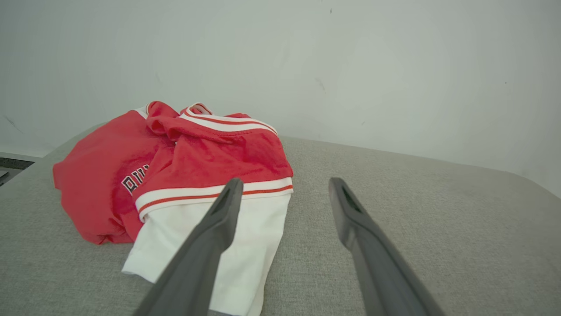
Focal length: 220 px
How far from the camera would you say the garment at pixel (192,163) is? No need to be exact. -> approximately 0.20m
What is the depth value of the point at (143,159)? No need to be exact. -> approximately 0.20m
So how far away from us is the point at (172,126) in this picture? No need to be exact. -> approximately 0.21m
Identify the one closer to the camera: the point at (406,217) or the point at (126,42). -> the point at (406,217)
What depth does the camera see the point at (187,169) at? No need to be exact. -> approximately 0.19m
